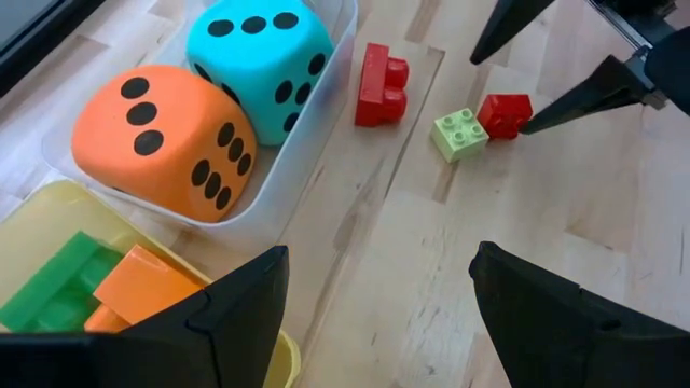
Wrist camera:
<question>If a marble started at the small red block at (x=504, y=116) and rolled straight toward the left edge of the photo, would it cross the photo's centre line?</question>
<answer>yes</answer>
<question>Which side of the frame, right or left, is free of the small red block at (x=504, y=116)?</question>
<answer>left</answer>
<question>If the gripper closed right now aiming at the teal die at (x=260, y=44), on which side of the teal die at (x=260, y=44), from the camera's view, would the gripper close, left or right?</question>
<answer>right</answer>
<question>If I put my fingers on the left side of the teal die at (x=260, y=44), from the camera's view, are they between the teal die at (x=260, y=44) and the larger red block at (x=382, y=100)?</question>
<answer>no</answer>
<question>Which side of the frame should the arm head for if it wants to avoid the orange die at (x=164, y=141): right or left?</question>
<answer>right</answer>
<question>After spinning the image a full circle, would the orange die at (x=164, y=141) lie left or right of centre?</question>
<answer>left</answer>
